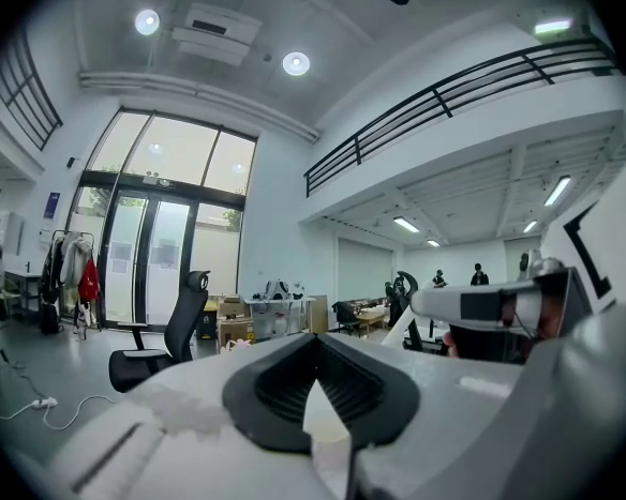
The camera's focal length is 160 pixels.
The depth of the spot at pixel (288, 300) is 2.62 metres.
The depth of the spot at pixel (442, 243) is 4.56 metres.
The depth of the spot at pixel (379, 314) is 3.76 metres.
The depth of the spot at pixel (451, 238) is 4.47 metres.
